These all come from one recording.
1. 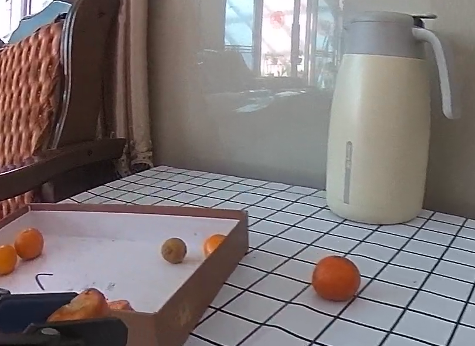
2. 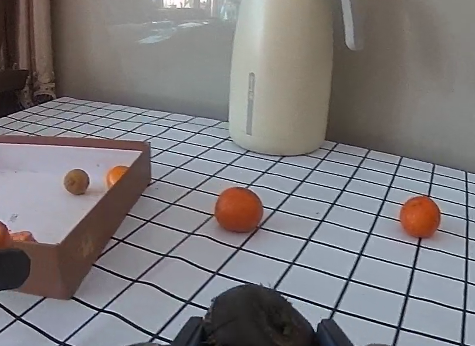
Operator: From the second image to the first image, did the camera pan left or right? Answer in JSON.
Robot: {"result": "left"}
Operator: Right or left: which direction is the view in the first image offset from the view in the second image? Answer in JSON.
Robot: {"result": "left"}
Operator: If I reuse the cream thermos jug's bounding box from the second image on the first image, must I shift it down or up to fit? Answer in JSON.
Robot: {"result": "down"}
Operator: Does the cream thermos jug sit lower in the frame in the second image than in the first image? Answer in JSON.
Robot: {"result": "no"}
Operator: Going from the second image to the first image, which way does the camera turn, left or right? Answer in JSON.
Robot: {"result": "left"}
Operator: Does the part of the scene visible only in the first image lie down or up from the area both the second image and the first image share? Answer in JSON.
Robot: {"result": "up"}
